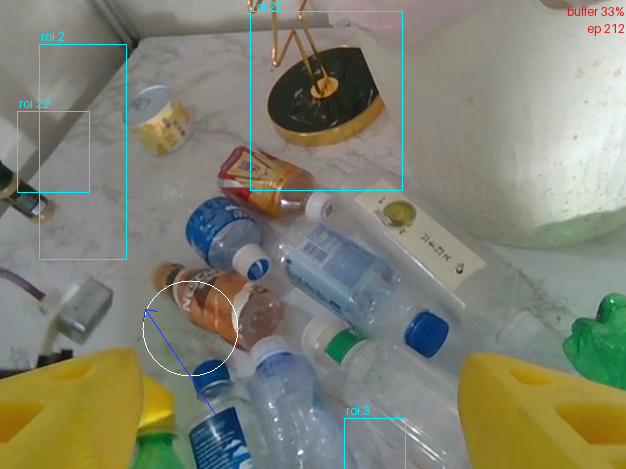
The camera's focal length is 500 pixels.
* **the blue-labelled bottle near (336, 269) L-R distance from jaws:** right: 2.8 centimetres
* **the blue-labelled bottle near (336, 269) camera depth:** 40.7 centimetres
